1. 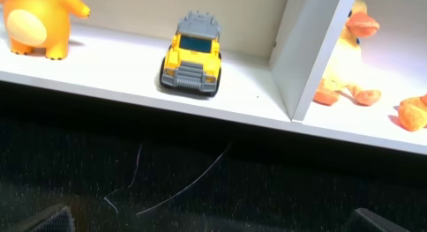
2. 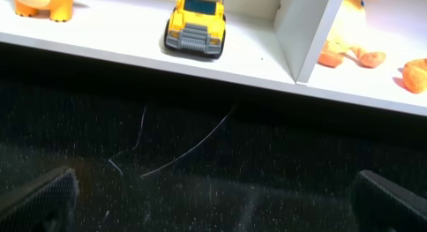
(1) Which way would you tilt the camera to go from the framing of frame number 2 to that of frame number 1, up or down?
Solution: up
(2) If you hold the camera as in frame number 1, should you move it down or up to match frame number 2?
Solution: down
